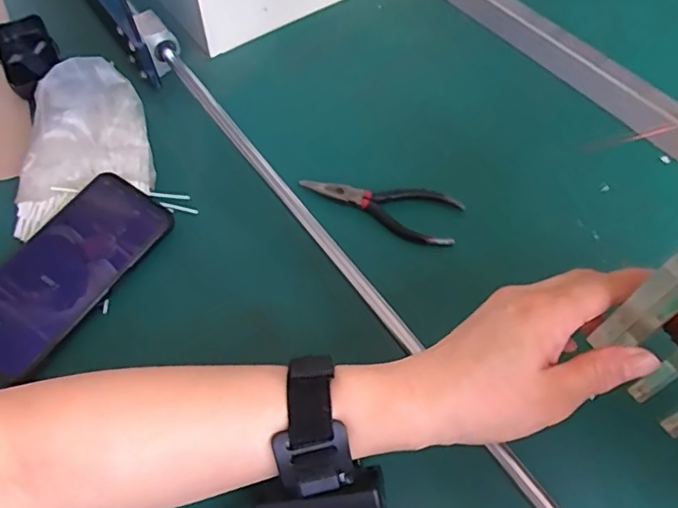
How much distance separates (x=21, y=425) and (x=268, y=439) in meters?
0.113

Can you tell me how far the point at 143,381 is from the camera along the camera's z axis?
0.895ft

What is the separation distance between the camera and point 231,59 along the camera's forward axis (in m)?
0.564

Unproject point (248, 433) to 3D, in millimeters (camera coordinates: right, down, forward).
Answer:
(-43, 85, 261)

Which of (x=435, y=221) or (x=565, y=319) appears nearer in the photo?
(x=565, y=319)

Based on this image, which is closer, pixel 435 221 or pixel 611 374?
pixel 611 374

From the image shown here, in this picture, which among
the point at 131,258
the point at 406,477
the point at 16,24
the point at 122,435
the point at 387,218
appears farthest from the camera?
the point at 16,24

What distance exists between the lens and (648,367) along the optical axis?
26.7 centimetres

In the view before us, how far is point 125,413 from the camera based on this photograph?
258mm

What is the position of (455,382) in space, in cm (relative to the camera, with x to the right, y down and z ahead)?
(5.4, 6.0, 26.4)

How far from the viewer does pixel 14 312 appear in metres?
0.376

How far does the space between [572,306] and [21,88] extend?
1.634 feet

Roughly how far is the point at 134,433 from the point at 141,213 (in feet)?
0.700

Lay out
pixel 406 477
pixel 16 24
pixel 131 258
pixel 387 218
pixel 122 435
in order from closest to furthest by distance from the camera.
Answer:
pixel 122 435, pixel 406 477, pixel 131 258, pixel 387 218, pixel 16 24

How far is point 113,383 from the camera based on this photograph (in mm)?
270

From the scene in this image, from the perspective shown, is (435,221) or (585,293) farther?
(435,221)

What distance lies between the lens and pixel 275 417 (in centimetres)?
26.4

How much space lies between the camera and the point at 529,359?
25.6 cm

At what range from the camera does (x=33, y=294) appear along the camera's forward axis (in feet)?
1.254

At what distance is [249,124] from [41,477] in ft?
1.130

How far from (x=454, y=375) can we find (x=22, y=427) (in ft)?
0.658

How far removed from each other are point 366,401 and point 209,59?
1.398 ft

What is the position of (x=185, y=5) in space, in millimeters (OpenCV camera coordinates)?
(-198, -320, 704)
